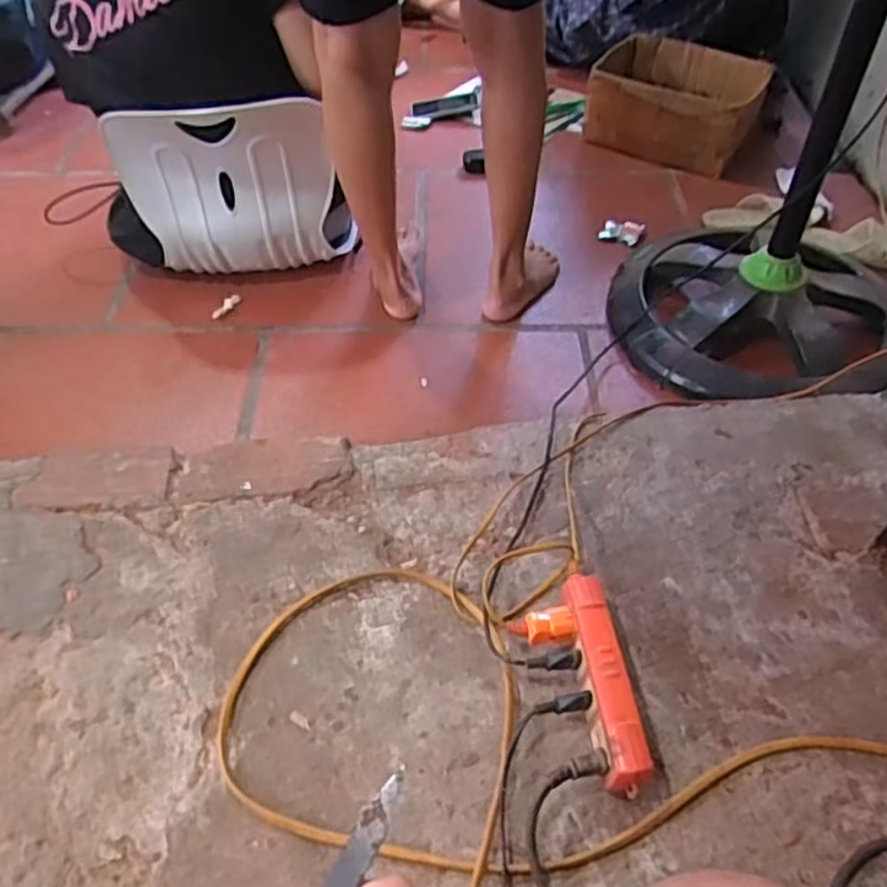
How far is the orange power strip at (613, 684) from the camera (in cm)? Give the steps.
Endpoints: (575, 574), (635, 794)
Real size ~ 21.7 cm
Size in the image = sqrt((635 - 575)**2 + (794 - 574)**2) = 228 px
Focal length ~ 750 px
Depth = focal length * real size / size in the image = 750 * 21.7 / 228 = 71.4 cm
